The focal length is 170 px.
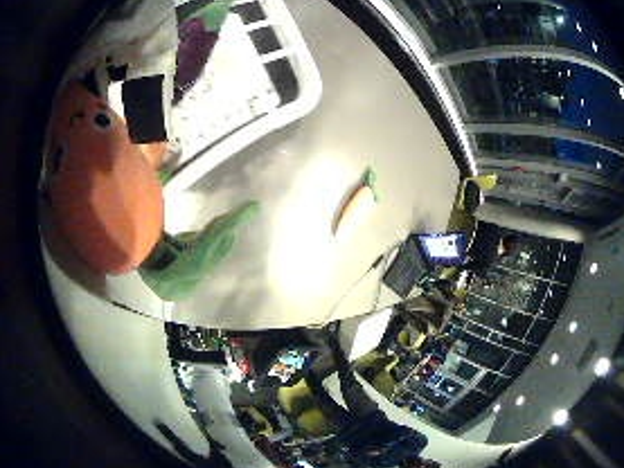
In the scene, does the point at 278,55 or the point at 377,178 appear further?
the point at 377,178

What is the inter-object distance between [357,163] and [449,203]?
88.0 centimetres

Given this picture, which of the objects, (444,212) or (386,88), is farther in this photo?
(444,212)

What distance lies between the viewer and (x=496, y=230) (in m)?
0.925

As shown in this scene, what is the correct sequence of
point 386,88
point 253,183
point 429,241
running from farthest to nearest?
1. point 429,241
2. point 386,88
3. point 253,183

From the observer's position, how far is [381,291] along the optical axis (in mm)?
713

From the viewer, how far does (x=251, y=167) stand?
1.046 feet

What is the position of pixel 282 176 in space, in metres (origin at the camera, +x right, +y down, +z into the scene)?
(-0.066, -0.121, 0.355)

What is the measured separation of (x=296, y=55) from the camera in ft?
0.529

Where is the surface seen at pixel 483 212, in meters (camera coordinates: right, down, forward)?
(4.757, -0.343, 3.238)

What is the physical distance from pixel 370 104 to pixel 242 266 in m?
0.546

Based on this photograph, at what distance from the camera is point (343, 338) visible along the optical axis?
1.591 m

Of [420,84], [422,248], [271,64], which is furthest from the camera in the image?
[420,84]

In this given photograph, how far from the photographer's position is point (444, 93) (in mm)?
1064

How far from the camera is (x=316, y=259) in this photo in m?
0.474

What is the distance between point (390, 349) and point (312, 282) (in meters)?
2.823

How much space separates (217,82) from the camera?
0.187m

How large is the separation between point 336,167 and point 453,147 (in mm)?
3205

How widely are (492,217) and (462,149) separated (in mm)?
3105

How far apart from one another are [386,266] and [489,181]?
86.47 inches

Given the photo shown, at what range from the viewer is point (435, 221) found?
2.673 feet

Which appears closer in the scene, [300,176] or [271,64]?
[271,64]

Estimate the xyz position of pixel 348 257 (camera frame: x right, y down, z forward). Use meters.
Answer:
(0.112, 0.077, 0.533)
